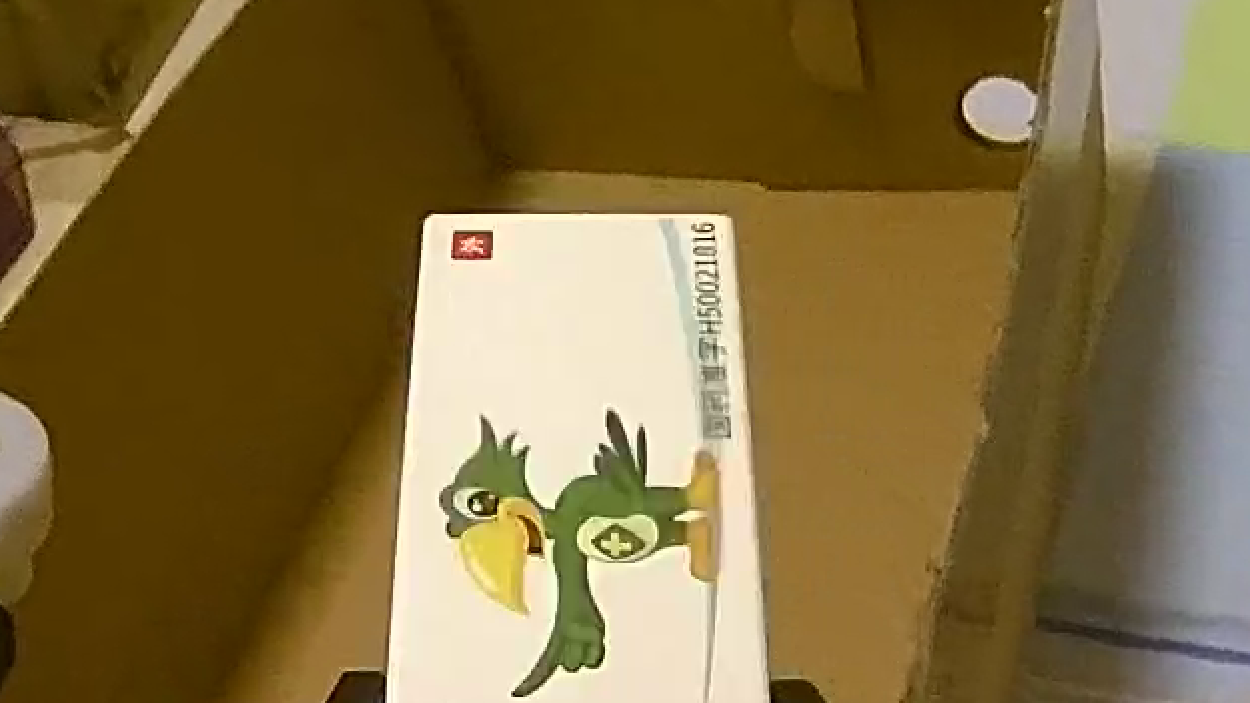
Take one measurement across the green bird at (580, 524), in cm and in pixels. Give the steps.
Physical span ≈ 2.6 cm
Edges: (468, 571), (714, 469)
Apparent span = √((714 - 468)² + (571 - 469)²) = 266 px
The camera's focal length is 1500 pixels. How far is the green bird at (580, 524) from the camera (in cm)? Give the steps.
Depth = focal length · physical span / apparent span = 1500 · 2.6 / 266 = 14.7 cm
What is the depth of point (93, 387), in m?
0.347
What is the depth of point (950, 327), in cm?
41.8
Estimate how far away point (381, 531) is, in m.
0.424
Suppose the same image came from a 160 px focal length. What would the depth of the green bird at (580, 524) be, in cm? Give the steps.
Depth = focal length · physical span / apparent span = 160 · 2.6 / 266 = 1.6 cm
